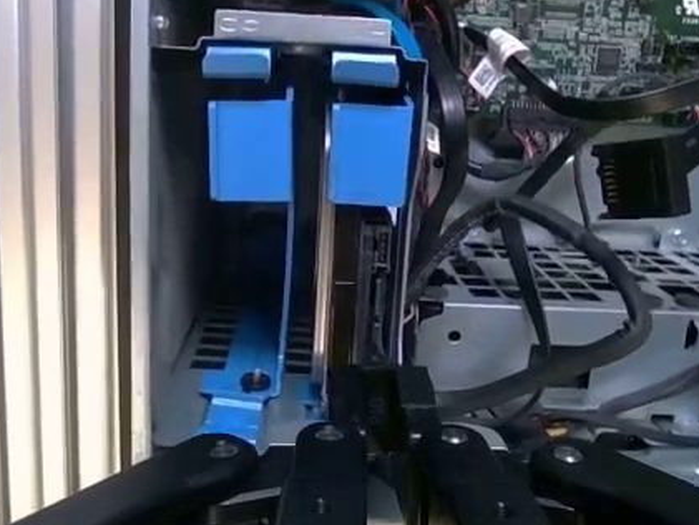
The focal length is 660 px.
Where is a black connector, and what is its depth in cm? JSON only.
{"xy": [641, 171], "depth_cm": 11.3}
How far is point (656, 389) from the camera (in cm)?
23.2
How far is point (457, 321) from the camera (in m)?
0.239
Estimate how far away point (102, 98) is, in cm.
31.8
